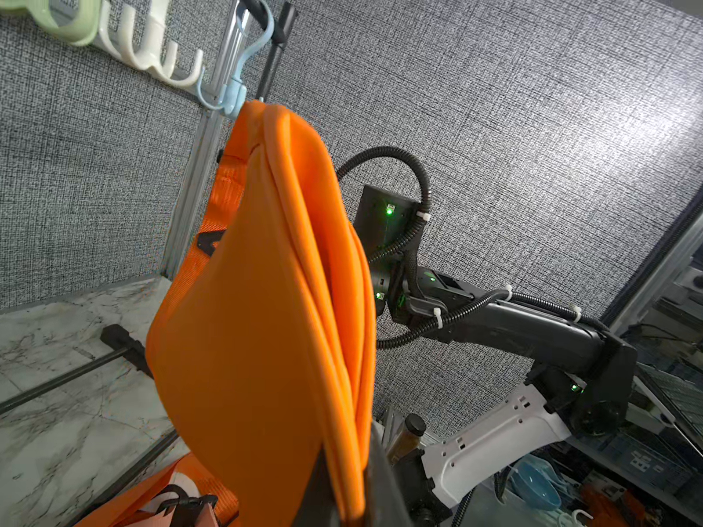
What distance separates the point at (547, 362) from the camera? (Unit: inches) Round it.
~15 in
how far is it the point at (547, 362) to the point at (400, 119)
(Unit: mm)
~514 mm
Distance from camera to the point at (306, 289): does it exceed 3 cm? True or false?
true
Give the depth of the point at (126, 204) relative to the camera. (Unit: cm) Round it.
~64 cm
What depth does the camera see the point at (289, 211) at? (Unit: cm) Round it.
~7 cm
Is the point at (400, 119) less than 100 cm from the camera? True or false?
true
